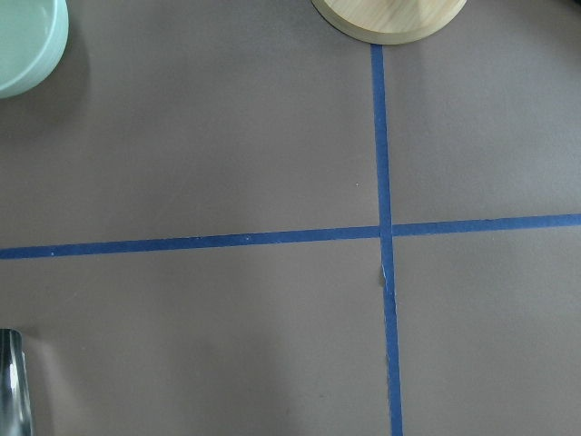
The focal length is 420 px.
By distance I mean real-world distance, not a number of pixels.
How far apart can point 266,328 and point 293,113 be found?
0.186m

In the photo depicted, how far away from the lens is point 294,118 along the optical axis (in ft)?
1.176

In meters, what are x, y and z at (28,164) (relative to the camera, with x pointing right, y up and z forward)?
(-0.228, 0.045, 0.363)

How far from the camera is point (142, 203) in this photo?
36.2 cm

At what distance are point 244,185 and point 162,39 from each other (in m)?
0.144

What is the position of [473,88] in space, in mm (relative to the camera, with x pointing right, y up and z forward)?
(154, 109, 355)

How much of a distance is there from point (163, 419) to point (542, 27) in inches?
18.36

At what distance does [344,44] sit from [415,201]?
0.147 m

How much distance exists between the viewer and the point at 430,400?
35.9 cm

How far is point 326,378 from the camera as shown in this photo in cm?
36.1

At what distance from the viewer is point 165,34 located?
0.360 m

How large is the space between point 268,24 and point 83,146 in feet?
0.622

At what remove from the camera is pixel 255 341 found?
0.362m

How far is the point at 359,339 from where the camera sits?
36.0 cm

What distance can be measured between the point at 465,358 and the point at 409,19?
11.29 inches

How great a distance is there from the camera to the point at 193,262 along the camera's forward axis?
1.187ft

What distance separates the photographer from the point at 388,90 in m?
0.357

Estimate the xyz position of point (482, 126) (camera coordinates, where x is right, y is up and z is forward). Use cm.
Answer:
(16.2, 7.6, 35.6)
